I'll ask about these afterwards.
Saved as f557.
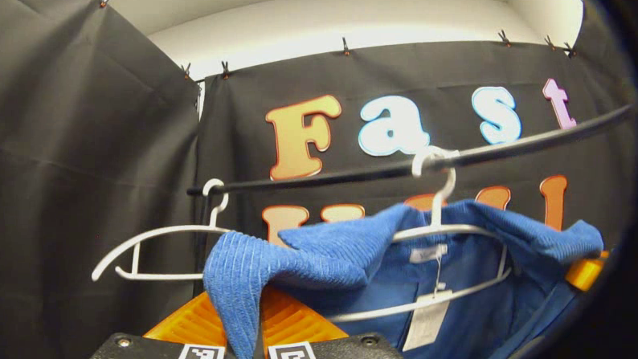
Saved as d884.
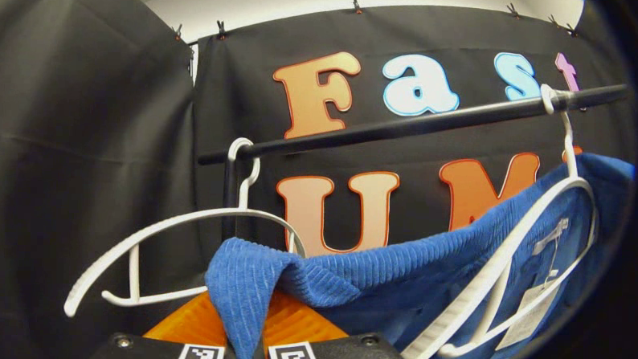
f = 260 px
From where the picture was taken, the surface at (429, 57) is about 686 millimeters away.
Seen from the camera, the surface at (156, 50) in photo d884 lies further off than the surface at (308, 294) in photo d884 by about 483 millimeters.
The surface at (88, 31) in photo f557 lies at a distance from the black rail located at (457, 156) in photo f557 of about 901 millimeters.
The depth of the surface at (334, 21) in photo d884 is 763 millimeters.
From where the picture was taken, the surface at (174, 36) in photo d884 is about 713 millimeters away.
